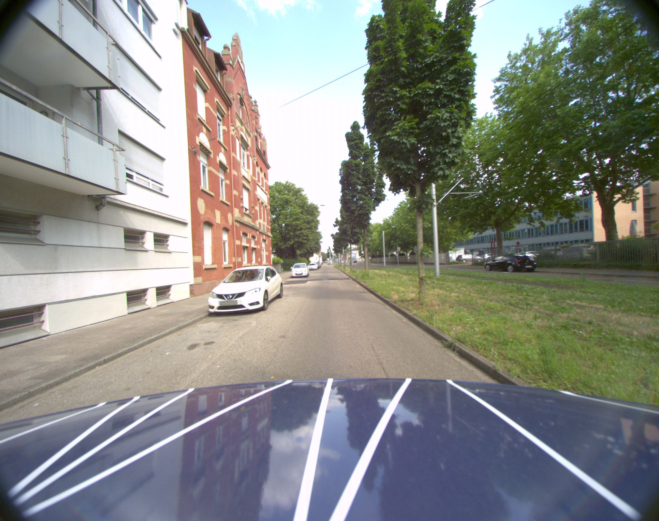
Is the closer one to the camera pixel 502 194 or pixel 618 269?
pixel 618 269

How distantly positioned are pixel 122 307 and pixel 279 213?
117 ft

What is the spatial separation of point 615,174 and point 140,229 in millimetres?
30944

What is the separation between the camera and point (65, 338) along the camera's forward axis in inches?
220

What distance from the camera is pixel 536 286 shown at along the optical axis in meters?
10.6

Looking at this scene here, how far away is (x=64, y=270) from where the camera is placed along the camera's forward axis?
225 inches

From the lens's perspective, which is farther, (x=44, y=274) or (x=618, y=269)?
(x=618, y=269)

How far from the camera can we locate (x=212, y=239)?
13.2 m

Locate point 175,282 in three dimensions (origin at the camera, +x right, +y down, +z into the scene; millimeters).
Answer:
(-6597, 811, 9847)

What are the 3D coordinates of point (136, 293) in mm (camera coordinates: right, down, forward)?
(-6558, 1018, 7831)

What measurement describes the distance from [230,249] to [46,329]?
10478 millimetres

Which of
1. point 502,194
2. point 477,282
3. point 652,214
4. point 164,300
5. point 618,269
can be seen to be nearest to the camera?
point 164,300

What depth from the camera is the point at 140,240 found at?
816cm

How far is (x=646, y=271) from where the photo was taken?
14.2 m

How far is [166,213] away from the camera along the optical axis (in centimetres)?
944

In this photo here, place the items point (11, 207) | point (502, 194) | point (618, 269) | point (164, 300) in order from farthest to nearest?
1. point (502, 194)
2. point (618, 269)
3. point (164, 300)
4. point (11, 207)

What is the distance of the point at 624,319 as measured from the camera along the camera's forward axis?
5.08 meters

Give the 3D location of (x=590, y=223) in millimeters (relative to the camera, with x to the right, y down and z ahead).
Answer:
(40549, -6179, 36060)

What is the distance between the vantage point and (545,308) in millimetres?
6381

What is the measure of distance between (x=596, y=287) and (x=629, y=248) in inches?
469

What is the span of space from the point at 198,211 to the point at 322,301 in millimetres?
7954

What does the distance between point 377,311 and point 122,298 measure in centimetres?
810
